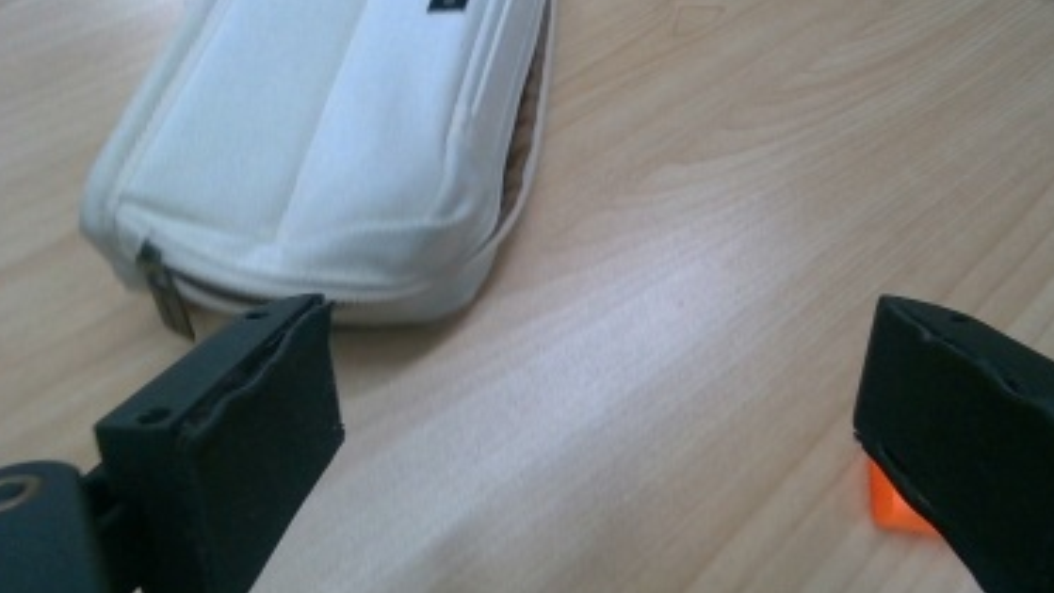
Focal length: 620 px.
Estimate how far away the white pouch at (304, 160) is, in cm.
18.4
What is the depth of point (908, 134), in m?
0.246
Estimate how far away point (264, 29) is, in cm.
19.0
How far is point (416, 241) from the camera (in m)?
0.164
